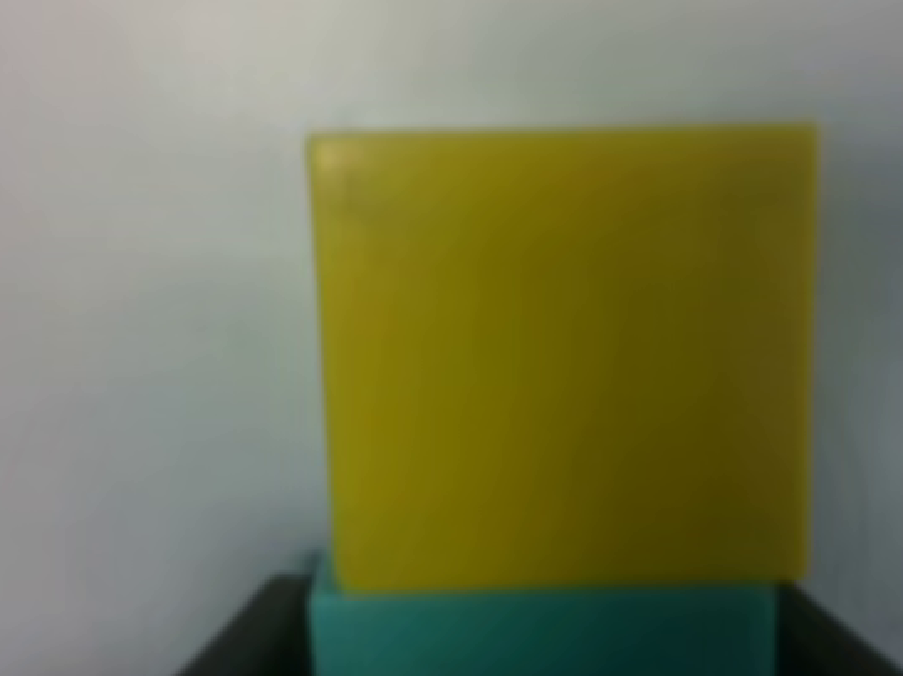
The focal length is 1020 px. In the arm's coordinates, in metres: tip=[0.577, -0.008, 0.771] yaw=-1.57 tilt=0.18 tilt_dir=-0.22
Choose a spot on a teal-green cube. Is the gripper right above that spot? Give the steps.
Teal-green cube: pixel (539, 670)
Where the gripper would land: (496, 614)
Gap right in the picture: about 0.002 m
Gap up in the picture: about 0.007 m (as if seen from straight overhead; perspective puts the point's pixel below the landing spot)
Picture right, in the arm's axes = (cos(yaw), sin(yaw)) = (cos(-1.57), sin(-1.57)) = (0.001, -1.000)
Picture up, in the arm's axes = (-sin(yaw), cos(yaw)) = (1.000, 0.001)
Move = gap right * picture right + gap up * picture up = 0.002 * (0.001, -1.000) + 0.007 * (1.000, 0.001) = (0.007, -0.002) m
Target = tip + move = (0.577, -0.008) + (0.007, -0.002) = (0.584, -0.010) m
Distance to move = sqrt(0.007^2 + (-0.002)^2) = 0.007 m
Lined up (within 0.02 m)? 0.007 < 0.02, so yes
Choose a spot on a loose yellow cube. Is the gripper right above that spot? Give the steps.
Loose yellow cube: pixel (564, 351)
Where the gripper would land: (496, 614)
Gap right in the picture: about 0.003 m
Gap up in the picture: about 0.037 m
Picture right, in the arm's axes = (cos(yaw), sin(yaw)) = (cos(-1.57), sin(-1.57)) = (0.001, -1.000)
Picture up, in the arm's axes = (-sin(yaw), cos(yaw)) = (1.000, 0.001)
Move = gap right * picture right + gap up * picture up = 0.003 * (0.001, -1.000) + 0.037 * (1.000, 0.001) = (0.037, -0.003) m
Target = tip + move = (0.577, -0.008) + (0.037, -0.003) = (0.614, -0.011) m
Distance to move = sqrt(0.037^2 + (-0.003)^2) = 0.037 m
Lined up (within 0.02 m)? 0.037 >= 0.02, so no
